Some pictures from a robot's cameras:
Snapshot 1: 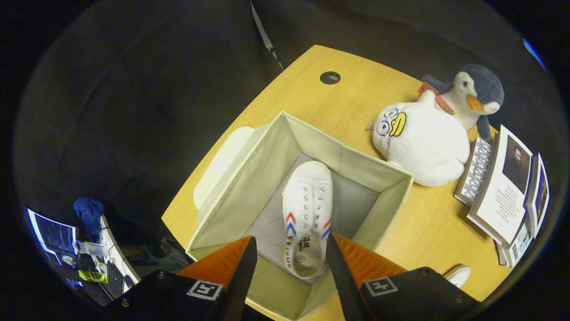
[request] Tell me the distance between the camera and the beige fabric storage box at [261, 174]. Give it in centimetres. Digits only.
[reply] 28.8
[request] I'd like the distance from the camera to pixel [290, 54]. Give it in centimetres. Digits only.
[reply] 74.2
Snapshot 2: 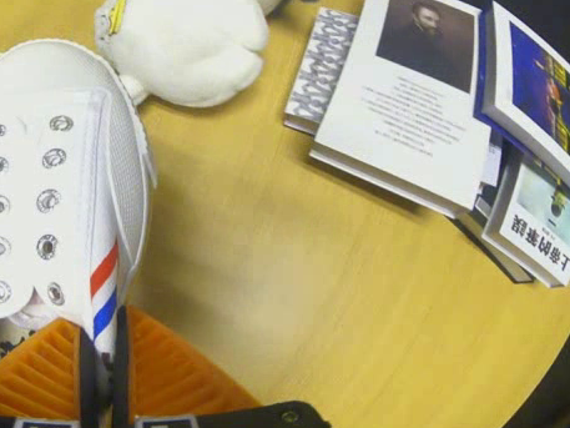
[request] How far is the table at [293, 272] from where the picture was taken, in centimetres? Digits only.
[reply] 42.5
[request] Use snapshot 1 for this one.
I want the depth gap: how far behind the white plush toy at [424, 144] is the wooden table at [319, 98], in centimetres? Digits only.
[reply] 21.2
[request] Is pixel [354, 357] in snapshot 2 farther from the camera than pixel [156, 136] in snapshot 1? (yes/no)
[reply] No
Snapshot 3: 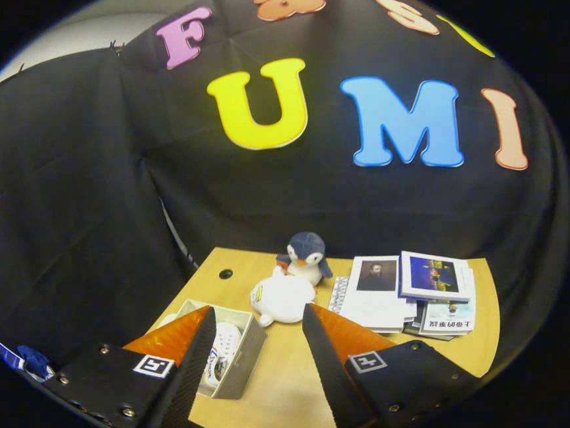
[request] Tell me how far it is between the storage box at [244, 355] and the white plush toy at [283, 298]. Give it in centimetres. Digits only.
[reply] 19.8
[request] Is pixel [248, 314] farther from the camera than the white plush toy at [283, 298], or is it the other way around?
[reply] white plush toy at [283, 298]
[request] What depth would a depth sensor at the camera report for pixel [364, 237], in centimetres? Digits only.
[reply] 71.1
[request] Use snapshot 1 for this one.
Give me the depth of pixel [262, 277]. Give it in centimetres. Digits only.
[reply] 25.3
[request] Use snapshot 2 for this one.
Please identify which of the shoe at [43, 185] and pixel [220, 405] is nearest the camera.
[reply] pixel [220, 405]
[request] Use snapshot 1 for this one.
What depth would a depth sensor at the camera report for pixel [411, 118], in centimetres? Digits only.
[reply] 25.6
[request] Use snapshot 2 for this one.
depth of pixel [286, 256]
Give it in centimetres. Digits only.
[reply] 42.6
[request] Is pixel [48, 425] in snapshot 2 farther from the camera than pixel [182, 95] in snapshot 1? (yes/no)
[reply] No
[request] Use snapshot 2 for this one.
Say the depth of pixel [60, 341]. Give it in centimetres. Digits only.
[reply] 10.7
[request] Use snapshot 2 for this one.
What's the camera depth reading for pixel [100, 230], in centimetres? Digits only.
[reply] 12.4
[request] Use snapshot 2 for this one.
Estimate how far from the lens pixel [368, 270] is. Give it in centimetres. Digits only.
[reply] 44.3
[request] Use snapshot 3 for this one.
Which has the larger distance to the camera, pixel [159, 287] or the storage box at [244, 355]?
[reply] pixel [159, 287]
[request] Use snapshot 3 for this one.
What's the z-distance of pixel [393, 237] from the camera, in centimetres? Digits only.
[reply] 67.0
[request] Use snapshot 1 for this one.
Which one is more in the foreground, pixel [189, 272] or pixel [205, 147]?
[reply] pixel [189, 272]
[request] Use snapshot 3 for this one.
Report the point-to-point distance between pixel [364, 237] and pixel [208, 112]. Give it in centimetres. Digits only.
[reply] 73.4
